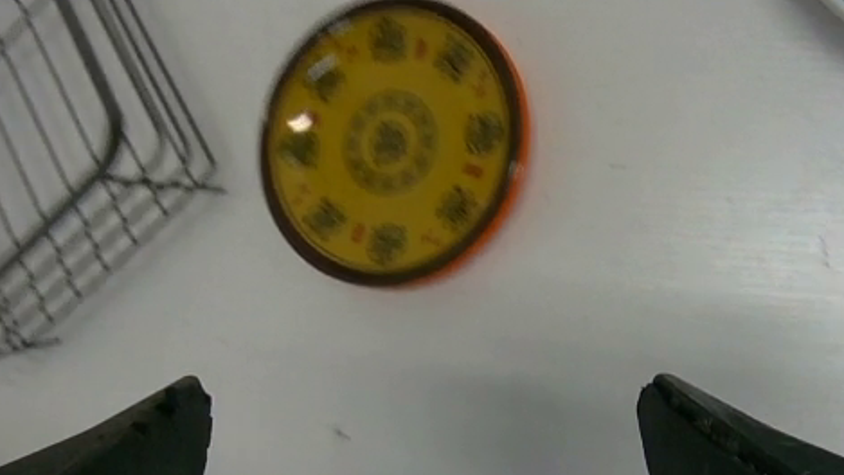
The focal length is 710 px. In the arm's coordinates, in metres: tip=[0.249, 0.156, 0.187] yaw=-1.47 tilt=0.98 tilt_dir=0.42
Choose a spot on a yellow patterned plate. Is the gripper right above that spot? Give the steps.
Yellow patterned plate: at (396, 112)
Going straight down, the gripper lands at: (605, 348)
Offset right in the picture ≈ -0.102 m
Offset up in the picture ≈ 0.123 m
Picture right, in the arm's axes = (cos(yaw), sin(yaw)) = (cos(-1.47), sin(-1.47)) = (0.101, -0.995)
Picture up, in the arm's axes = (-sin(yaw), cos(yaw)) = (0.995, 0.101)
Move = offset right × picture right + offset up × picture up = -0.102 × (0.101, -0.995) + 0.123 × (0.995, 0.101) = (0.112, 0.114) m
New position = tip + move = (0.249, 0.156) + (0.112, 0.114) = (0.361, 0.270) m
Distance to move = √(0.112² + 0.114²) = 0.160 m
Lined up (within 0.02 m)? 0.160 ≥ 0.02, so no
